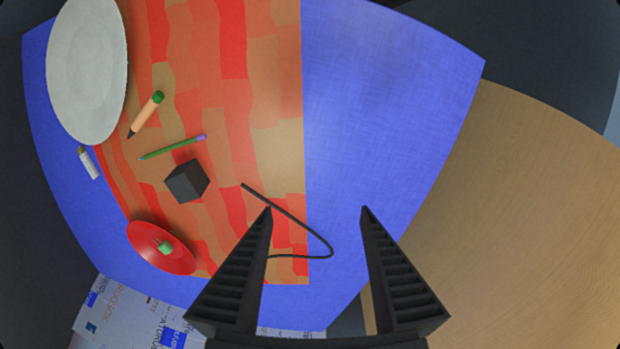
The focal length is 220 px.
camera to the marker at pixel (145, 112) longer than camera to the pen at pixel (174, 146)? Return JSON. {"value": false}
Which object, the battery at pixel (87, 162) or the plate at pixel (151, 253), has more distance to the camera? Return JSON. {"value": "plate"}
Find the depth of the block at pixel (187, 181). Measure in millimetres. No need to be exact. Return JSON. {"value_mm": 232}
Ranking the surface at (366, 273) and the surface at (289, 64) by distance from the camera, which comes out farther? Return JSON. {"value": "surface at (366, 273)"}
